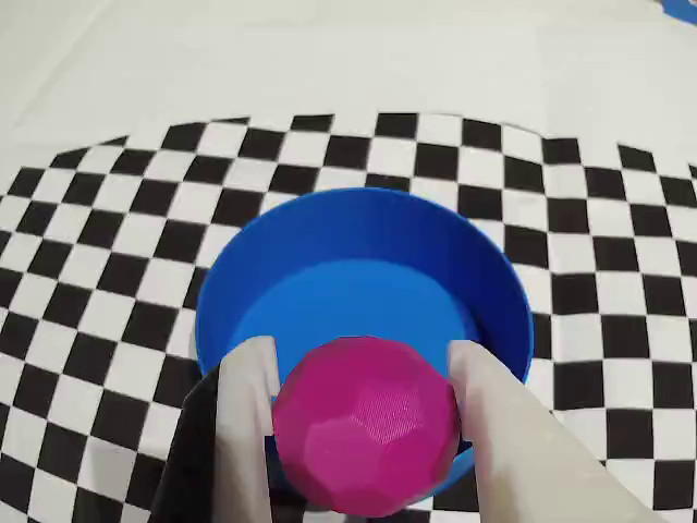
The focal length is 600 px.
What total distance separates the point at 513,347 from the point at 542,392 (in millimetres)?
31

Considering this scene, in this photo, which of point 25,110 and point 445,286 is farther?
point 25,110

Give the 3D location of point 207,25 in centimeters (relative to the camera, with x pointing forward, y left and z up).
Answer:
(32.3, 11.2, 14.1)

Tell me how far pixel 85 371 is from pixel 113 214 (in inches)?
3.03

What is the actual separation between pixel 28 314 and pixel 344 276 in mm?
136

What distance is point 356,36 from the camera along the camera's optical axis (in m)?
0.318

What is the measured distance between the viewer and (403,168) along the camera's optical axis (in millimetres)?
261

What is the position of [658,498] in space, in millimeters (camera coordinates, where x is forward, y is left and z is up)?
(175, -95, -86)

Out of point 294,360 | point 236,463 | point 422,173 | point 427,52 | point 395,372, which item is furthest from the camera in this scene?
point 427,52

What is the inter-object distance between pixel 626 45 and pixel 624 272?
0.187 metres

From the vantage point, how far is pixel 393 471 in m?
0.099

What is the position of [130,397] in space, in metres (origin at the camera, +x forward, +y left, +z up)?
(0.189, 0.093, -0.050)

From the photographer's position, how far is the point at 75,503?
0.161m

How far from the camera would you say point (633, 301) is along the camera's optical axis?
222 mm

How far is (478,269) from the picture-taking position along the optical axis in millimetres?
204

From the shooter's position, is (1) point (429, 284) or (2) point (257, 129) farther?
(2) point (257, 129)

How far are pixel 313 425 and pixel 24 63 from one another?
1.157 feet

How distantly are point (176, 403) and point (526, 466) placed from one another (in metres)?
0.148

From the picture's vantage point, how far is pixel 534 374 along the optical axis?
208 millimetres

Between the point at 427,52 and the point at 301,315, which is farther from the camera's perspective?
the point at 427,52

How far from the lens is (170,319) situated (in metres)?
0.211

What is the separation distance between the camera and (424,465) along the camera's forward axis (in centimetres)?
10.2

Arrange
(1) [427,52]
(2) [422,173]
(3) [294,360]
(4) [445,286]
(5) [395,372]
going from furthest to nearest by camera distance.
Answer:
(1) [427,52] → (2) [422,173] → (4) [445,286] → (3) [294,360] → (5) [395,372]
